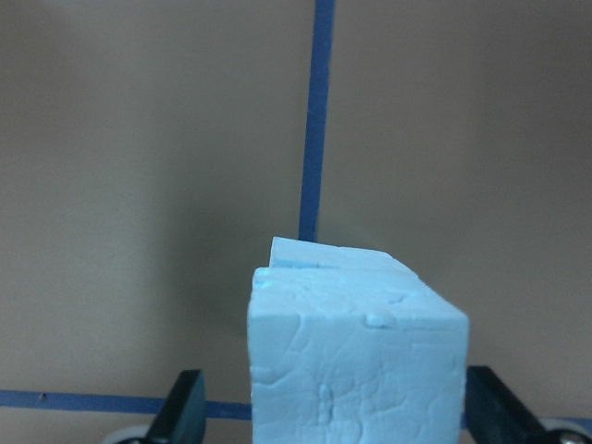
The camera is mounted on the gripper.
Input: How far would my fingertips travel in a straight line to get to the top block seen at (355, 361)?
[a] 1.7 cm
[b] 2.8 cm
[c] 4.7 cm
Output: [c]
